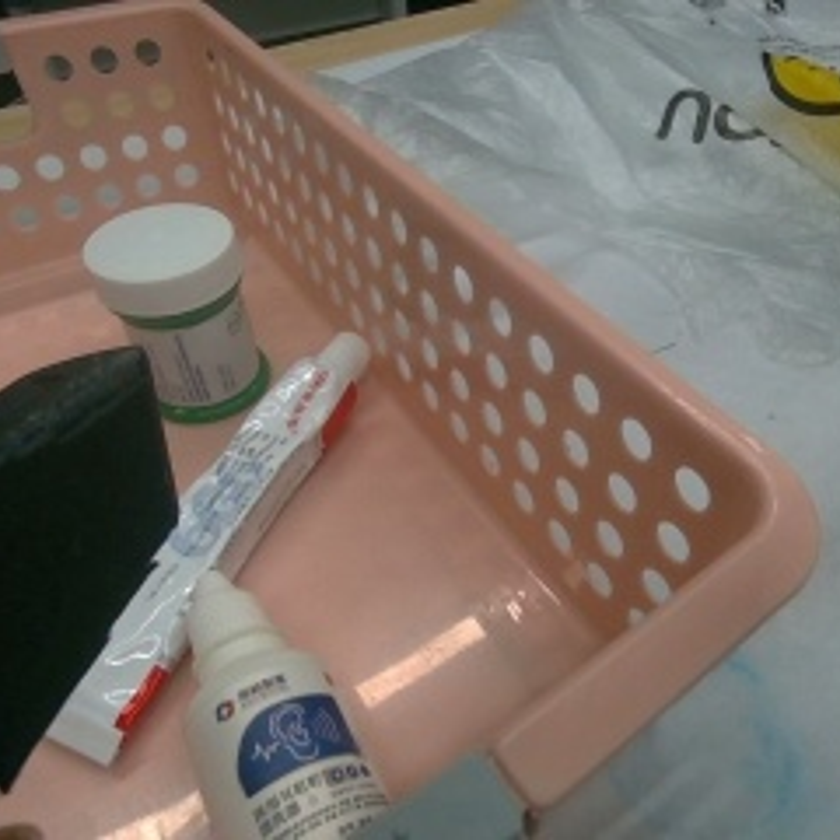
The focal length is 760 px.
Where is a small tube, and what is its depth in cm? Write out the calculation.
Position in the image: (236, 498)
Opposite edges: (67, 744), (352, 332)
Apparent size = √((352 − 67)² + (744 − 332)²) = 501 px
True size ≈ 13.2 cm
Distance = focal length × true size ÷ apparent size = 760 × 13.2 ÷ 501 = 20.0 cm
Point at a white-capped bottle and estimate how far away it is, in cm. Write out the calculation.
Position in the image: (285, 778)
Opposite edges: (189, 747), (324, 680)
Apparent size = √((324 − 189)² + (747 − 680)²) = 151 px
True size ≈ 2.9 cm
Distance = focal length × true size ÷ apparent size = 760 × 2.9 ÷ 151 = 14.6 cm
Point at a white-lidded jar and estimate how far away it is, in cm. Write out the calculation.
Position in the image: (162, 253)
Opposite edges: (146, 206), (217, 419)
Apparent size = √((217 − 146)² + (419 − 206)²) = 225 px
True size ≈ 6.5 cm
Distance = focal length × true size ÷ apparent size = 760 × 6.5 ÷ 225 = 22.0 cm
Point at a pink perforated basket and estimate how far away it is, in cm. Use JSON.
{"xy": [544, 533], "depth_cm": 19.2}
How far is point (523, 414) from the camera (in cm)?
17.9
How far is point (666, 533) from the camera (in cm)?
15.0
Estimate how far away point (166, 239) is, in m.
0.212
